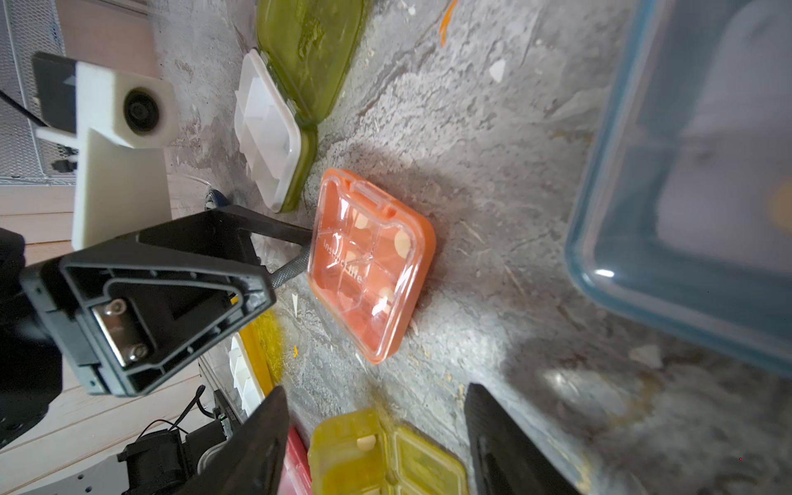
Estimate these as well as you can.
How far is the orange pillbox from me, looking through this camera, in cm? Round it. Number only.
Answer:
13
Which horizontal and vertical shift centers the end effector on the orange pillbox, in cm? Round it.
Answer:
1 to the left and 2 up
